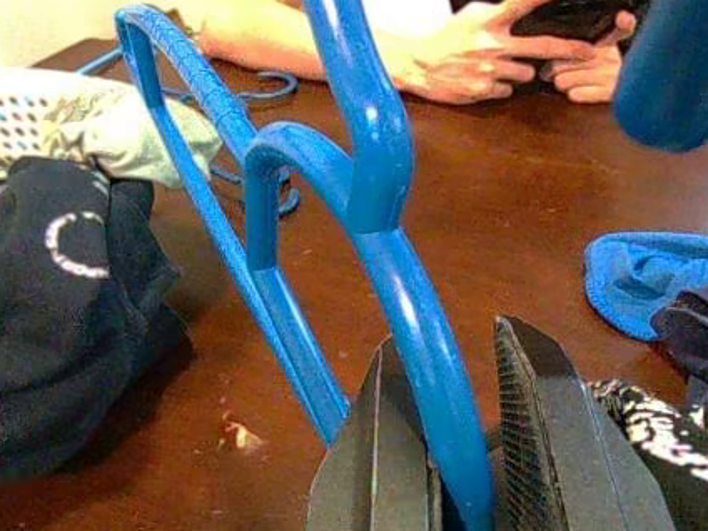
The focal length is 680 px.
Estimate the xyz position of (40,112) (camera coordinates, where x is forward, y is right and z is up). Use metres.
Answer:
(0.487, -0.218, 0.107)

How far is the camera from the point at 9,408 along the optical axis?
284 mm

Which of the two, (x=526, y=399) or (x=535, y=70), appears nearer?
(x=526, y=399)

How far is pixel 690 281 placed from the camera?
0.363m

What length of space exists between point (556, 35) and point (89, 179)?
39.5cm

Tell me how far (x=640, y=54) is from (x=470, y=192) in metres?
0.412

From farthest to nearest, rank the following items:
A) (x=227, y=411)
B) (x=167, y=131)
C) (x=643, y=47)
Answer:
(x=227, y=411), (x=167, y=131), (x=643, y=47)

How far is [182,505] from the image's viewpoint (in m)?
0.313

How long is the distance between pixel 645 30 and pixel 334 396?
0.088 m

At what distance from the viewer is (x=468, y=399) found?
0.074 metres

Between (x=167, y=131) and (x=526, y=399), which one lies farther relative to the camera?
(x=167, y=131)

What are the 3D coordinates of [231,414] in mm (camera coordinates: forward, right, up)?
(351, -62, -76)

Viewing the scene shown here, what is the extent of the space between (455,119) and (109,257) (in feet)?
1.183

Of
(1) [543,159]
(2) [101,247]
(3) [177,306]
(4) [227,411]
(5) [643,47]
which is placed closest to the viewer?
(5) [643,47]

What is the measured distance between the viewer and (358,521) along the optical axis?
0.229 ft

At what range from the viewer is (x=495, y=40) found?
0.542m

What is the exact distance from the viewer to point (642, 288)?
1.223 ft

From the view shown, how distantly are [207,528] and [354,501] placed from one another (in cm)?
25.3

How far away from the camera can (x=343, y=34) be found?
70 millimetres

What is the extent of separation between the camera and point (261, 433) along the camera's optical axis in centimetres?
33.7

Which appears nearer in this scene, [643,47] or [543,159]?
[643,47]

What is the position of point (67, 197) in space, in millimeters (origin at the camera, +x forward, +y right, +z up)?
(307, -126, 30)

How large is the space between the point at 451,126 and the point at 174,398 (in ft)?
1.080
